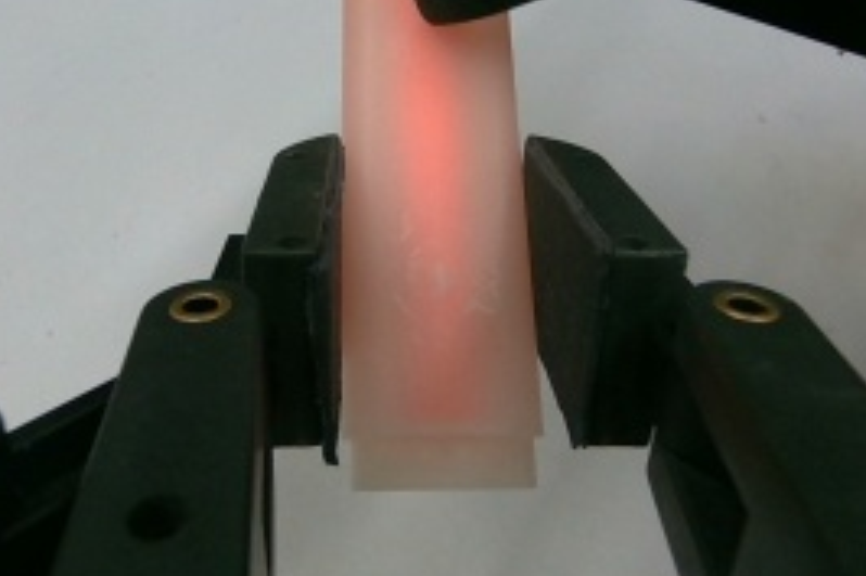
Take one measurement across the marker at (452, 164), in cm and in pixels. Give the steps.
Physical size ≈ 2.5 cm
Edges: (346, 164), (519, 164)
Apparent size = 519 - 346 = 173 px
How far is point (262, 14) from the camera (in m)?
0.301
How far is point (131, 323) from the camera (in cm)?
20.2
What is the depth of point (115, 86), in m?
0.271
